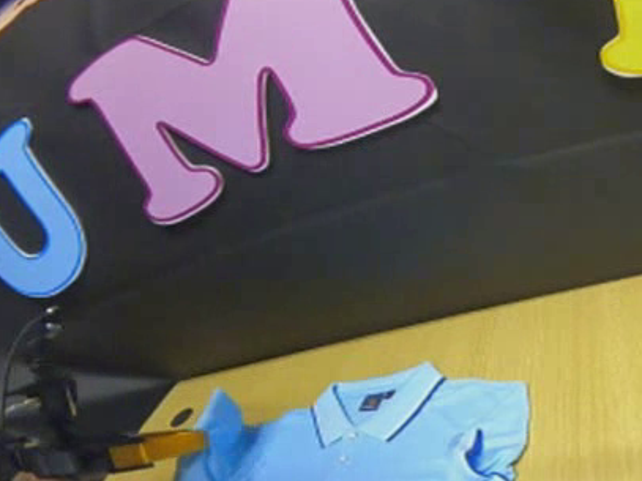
viewer distance to the spot at (612, 163) (centimetres)	43.2
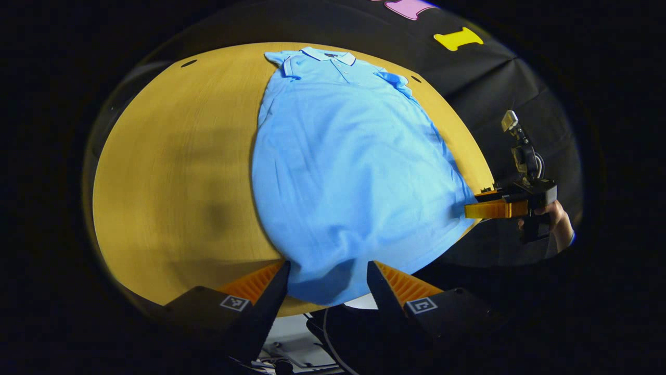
viewer distance to the spot at (454, 154) (centimetres)	33.8
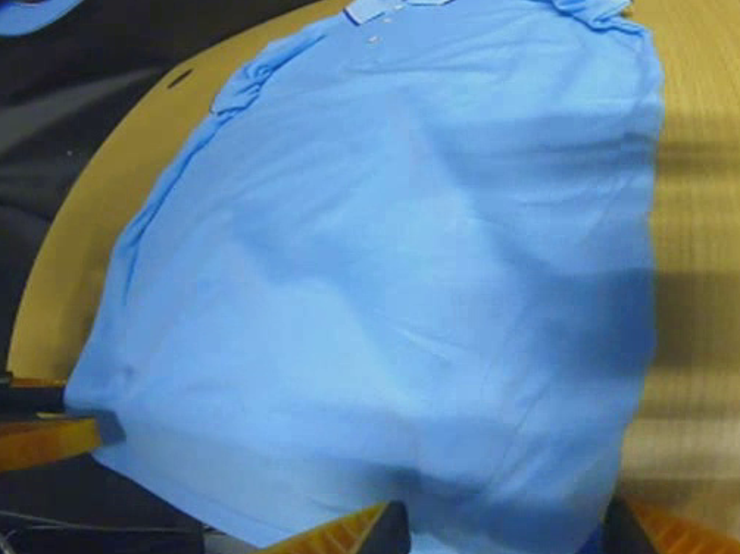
viewer distance to the spot at (303, 157) (centimetres)	29.4
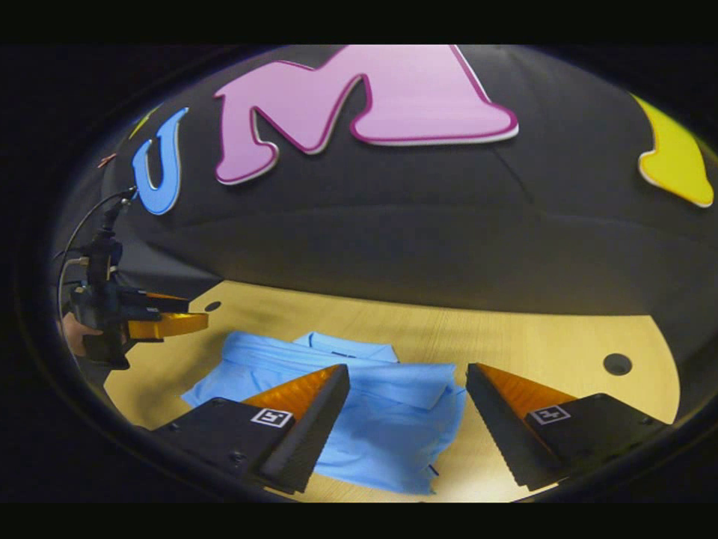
viewer distance to the spot at (444, 337) (centimetres)	33.8
